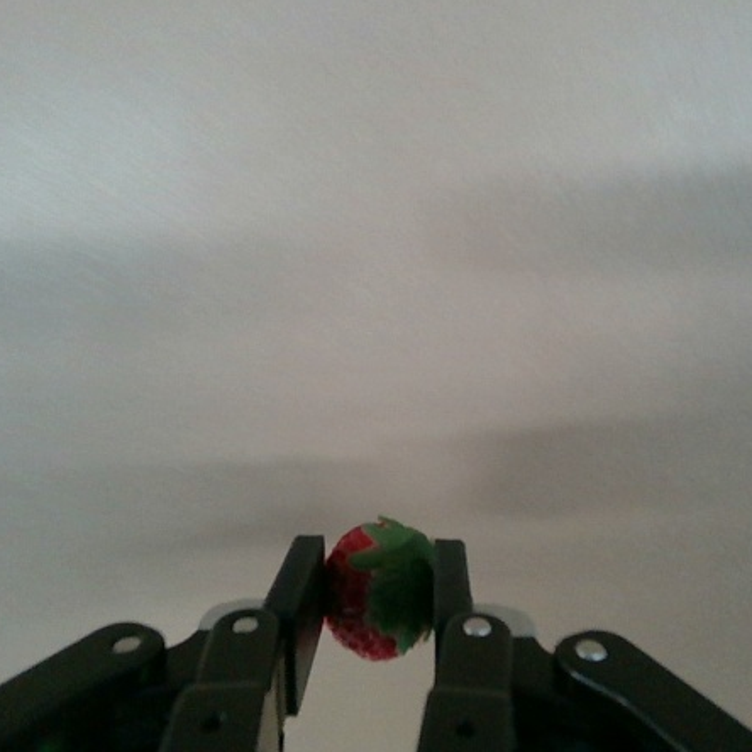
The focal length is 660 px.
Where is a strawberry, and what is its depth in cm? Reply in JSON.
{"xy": [376, 610], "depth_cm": 14.8}
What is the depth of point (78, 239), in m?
0.216
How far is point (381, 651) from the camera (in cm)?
15.1
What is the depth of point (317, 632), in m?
0.153
